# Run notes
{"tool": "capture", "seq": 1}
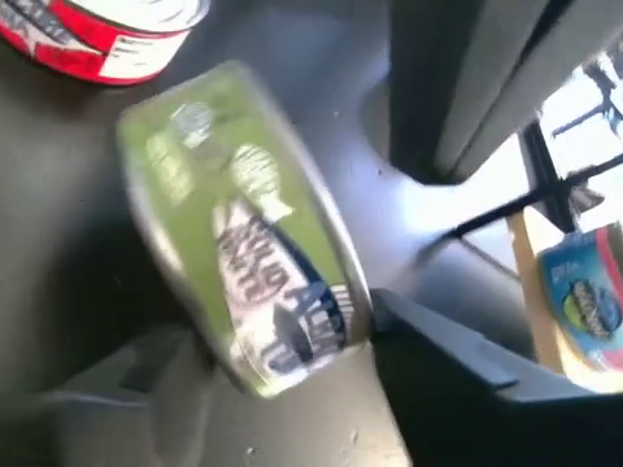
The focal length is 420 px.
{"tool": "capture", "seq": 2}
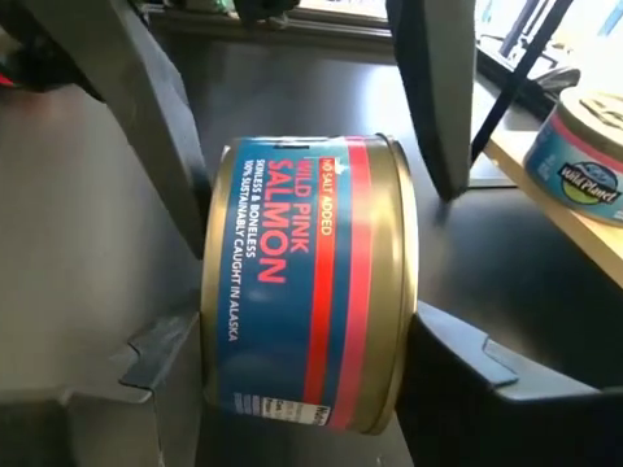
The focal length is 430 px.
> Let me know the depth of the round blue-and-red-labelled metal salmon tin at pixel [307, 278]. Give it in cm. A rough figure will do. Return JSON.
{"estimate_cm": 8}
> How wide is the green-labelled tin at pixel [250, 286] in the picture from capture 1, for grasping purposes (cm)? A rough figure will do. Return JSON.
{"estimate_cm": 3}
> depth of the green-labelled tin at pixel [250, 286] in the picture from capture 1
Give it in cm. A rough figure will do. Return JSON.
{"estimate_cm": 8}
